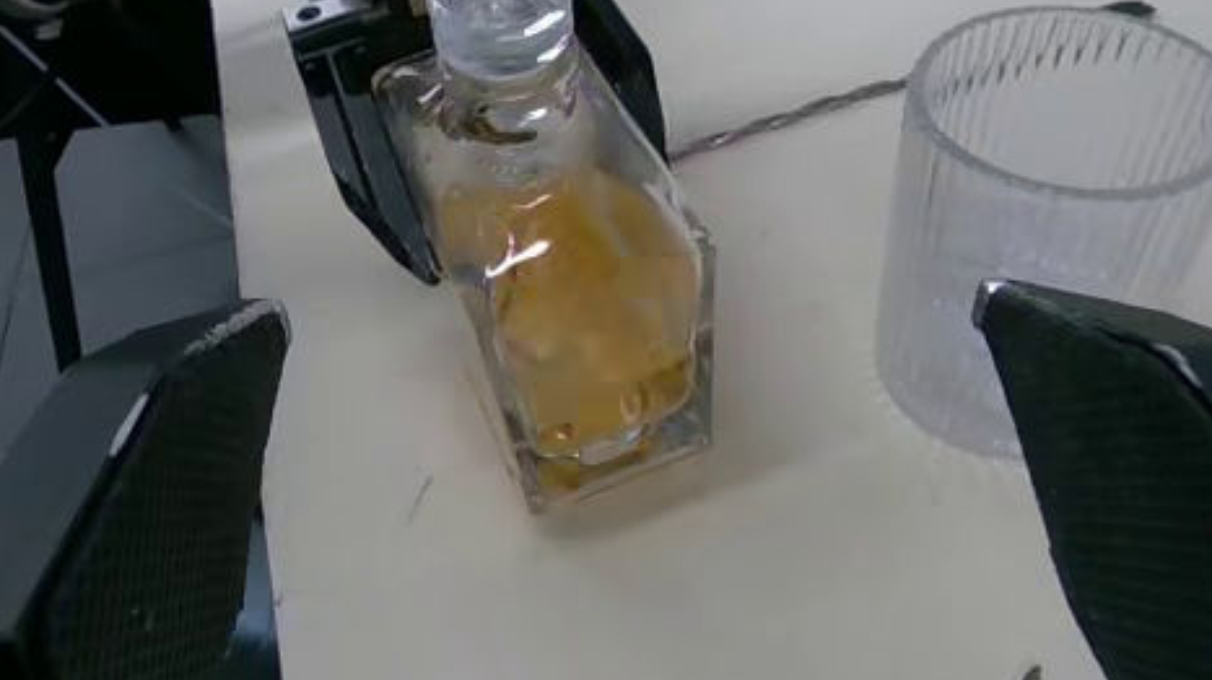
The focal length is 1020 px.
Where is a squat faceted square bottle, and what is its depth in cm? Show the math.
Location: (574, 250)
Edge pixels: (436, 255), (668, 171)
Size in the image = √((668 - 436)² + (255 - 171)²) = 247 px
True size ≈ 5.4 cm
Depth = focal length · true size / size in the image = 1020 · 5.4 / 247 = 22.3 cm
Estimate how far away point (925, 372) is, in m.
0.259
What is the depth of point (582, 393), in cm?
23.4
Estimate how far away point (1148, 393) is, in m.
0.075
